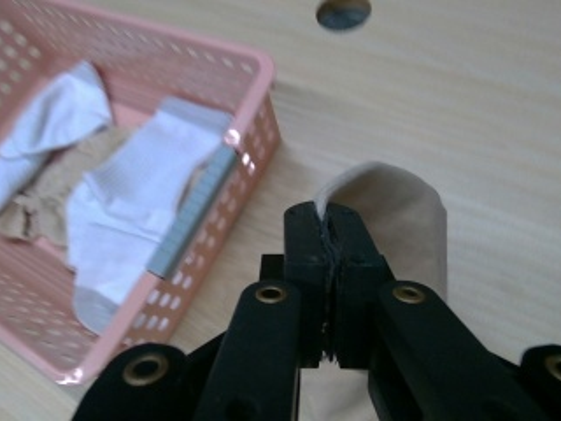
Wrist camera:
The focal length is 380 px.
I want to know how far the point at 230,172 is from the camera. ~8.4 in.
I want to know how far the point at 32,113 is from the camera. ~13.0 in.
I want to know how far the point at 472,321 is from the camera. ~9.1 in.
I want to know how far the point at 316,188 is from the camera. ~11.1 in.
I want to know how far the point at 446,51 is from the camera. ~11.9 in.
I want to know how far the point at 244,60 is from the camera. ~9.4 in.
